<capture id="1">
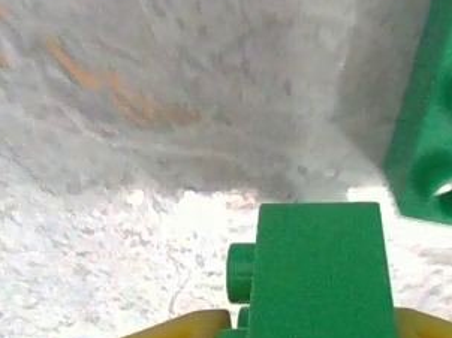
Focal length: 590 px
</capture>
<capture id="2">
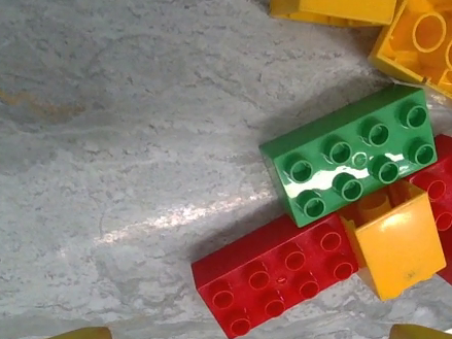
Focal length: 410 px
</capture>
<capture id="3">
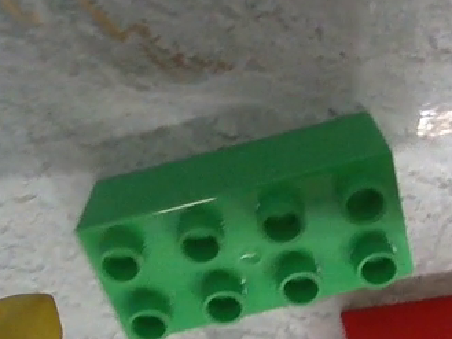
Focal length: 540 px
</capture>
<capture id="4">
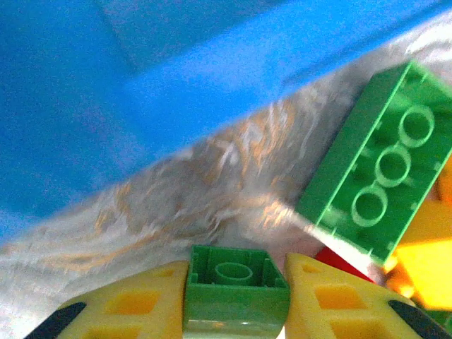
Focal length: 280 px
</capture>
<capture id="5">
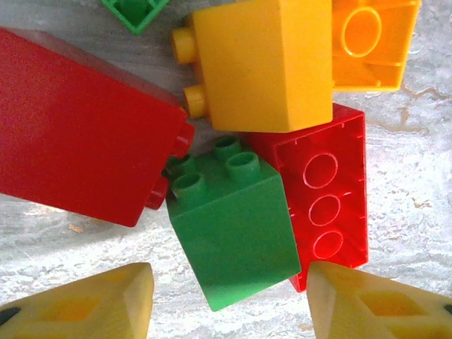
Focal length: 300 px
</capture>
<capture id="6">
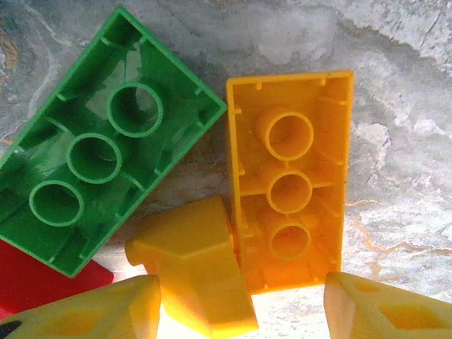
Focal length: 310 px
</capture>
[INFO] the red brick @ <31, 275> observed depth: 8.9 centimetres
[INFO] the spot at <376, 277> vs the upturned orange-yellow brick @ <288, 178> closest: The upturned orange-yellow brick @ <288, 178>
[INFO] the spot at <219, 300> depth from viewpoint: 8.0 centimetres
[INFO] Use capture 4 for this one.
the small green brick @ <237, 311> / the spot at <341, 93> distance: 9.0 centimetres
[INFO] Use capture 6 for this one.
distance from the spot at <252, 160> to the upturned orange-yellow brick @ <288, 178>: 1.2 centimetres
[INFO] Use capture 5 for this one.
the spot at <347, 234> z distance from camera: 11.3 centimetres
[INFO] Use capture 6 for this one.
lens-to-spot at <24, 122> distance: 9.2 centimetres
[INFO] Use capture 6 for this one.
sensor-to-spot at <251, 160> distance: 9.4 centimetres
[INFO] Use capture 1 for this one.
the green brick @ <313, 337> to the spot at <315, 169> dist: 5.5 centimetres
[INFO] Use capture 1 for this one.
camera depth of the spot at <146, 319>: 14.3 centimetres
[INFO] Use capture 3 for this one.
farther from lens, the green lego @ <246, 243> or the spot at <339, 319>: The spot at <339, 319>
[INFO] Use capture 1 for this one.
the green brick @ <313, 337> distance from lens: 7.4 centimetres
